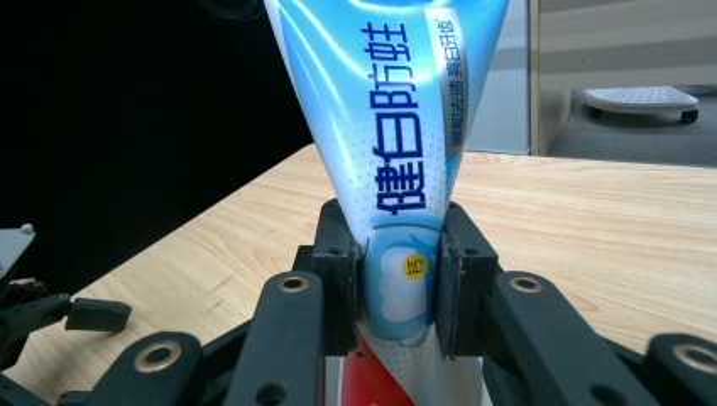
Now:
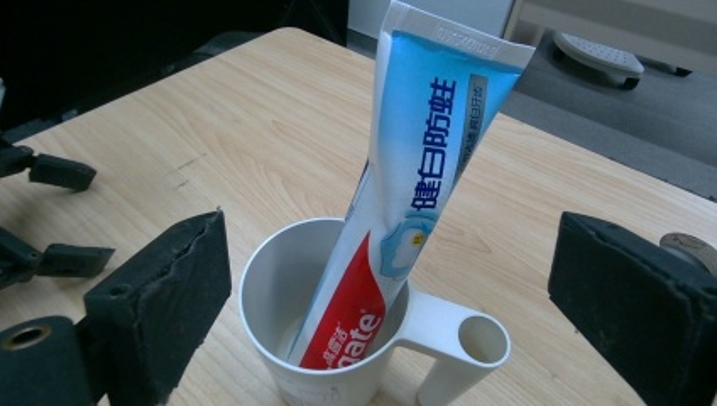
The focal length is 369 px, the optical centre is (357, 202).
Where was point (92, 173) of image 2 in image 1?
[126, 310]
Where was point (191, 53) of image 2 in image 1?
hidden
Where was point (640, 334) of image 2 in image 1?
on the gripper
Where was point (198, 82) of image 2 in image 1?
[235, 206]
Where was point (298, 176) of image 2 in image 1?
hidden
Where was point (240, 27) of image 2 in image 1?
hidden
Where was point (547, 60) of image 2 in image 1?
[584, 120]
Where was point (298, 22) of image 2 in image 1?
hidden
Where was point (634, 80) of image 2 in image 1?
[692, 112]
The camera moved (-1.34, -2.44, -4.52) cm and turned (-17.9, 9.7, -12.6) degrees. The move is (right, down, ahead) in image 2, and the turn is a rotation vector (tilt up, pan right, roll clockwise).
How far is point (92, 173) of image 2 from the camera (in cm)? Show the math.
Match in image 1: (126, 310)
Lens distortion: small
Without the rotation = (126, 310) rotated by (17.9, -9.7, 12.6) degrees = (27, 133)
Shift in x = 27 - 92 = -65 px
Pixels from centre = 27 - 357 = -330 px
Depth = (focal length · move right - pixels from centre · move ahead) / shift = (369 · (-1.34) - (-330) · (-4.52)) / (-65) = (-494.46 - 1491.6) / (-65) = -1986.06 / (-65) = 30.6 cm
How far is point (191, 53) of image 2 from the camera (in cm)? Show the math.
Match in image 1: hidden, so can't triangulate
Depth by eye ≈ 152.5 cm
